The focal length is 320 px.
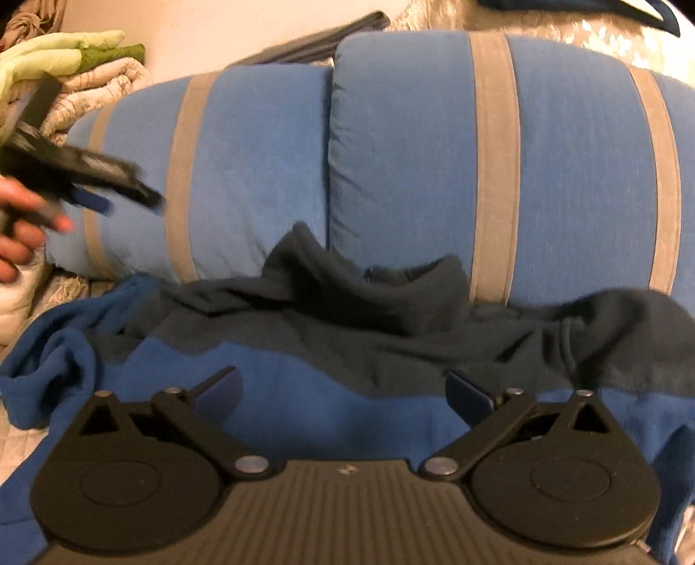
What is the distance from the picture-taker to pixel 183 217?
0.371 m

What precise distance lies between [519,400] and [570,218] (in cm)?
27.9

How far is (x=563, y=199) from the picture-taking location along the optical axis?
26.2cm

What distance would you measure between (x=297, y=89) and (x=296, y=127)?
2.33 inches

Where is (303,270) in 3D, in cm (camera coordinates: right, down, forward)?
(-3.3, -1.8, 25.9)

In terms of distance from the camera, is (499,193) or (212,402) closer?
(212,402)

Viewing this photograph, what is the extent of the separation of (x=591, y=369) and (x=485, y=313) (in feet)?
0.384

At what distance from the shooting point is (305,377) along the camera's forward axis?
0.799ft

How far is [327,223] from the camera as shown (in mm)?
365

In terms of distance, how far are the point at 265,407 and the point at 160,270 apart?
0.311 m

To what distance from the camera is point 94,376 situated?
0.215 m

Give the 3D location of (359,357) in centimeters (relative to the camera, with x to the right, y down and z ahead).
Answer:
(1.2, 5.4, 26.2)

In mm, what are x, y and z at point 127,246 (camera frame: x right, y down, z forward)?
(-326, -70, 401)

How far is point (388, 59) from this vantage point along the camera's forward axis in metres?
0.293

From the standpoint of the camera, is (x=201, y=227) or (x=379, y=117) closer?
(x=379, y=117)

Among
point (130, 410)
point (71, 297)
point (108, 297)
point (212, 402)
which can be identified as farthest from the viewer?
point (71, 297)

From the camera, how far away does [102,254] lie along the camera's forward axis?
1.361 ft

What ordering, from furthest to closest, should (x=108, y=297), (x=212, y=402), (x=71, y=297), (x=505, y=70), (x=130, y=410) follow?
(x=71, y=297) → (x=108, y=297) → (x=505, y=70) → (x=212, y=402) → (x=130, y=410)

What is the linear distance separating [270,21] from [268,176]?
537 mm

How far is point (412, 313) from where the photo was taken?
0.834ft

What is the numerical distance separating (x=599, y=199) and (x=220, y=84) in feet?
1.572

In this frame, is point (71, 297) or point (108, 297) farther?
point (71, 297)

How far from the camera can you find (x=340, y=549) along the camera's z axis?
0.036 meters
